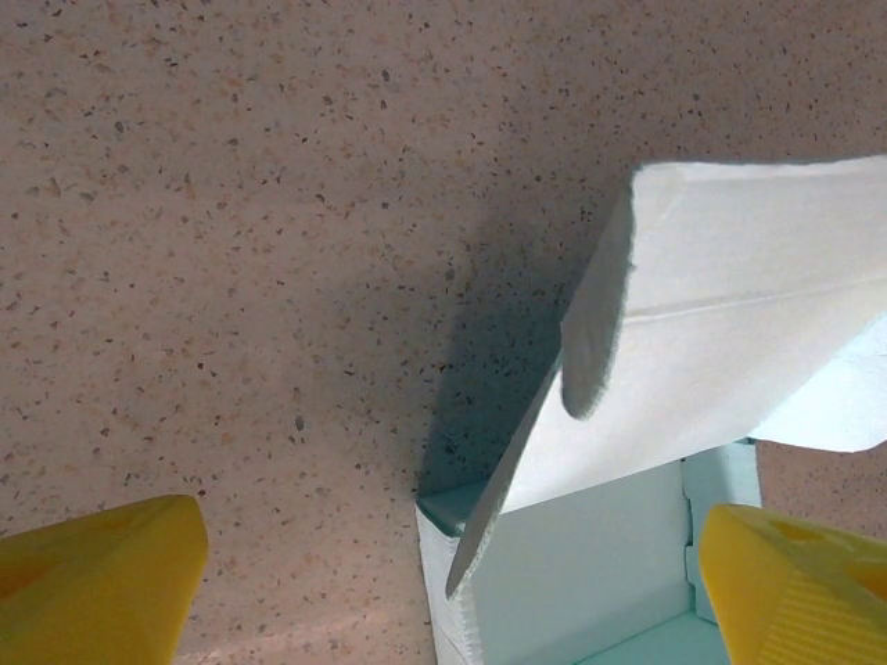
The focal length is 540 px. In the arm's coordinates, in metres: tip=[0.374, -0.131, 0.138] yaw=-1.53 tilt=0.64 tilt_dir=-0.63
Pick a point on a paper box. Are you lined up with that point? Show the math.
Paper box: at (725, 322)
Spot straight below the gripper: (315, 424)
Offset right in the picture ≈ 0.088 m
Offset up in the picture ≈ 0.038 m
Picture right, in the arm's axes = (cos(yaw), sin(yaw)) = (cos(-1.53), sin(-1.53)) = (0.041, -0.999)
Picture up, in the arm's axes = (-sin(yaw), cos(yaw)) = (0.999, 0.041)
Move = offset right × picture right + offset up × picture up = 0.088 × (0.041, -0.999) + 0.038 × (0.999, 0.041) = (0.042, -0.086) m
Goal = tip + move = (0.374, -0.131) + (0.042, -0.086) = (0.416, -0.217) m
Length of the move = √(0.042² + (-0.086)²) = 0.096 m
Lined up (within 0.02 m)? 0.096 ≥ 0.02, so no
